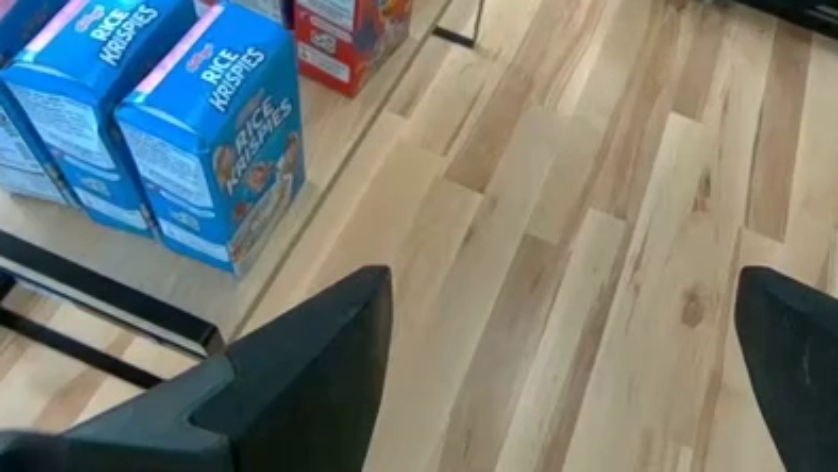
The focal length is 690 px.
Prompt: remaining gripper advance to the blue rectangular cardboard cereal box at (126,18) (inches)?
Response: Approx. 7.7 in

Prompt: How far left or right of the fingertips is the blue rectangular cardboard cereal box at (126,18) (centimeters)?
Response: Left by 17.2 cm

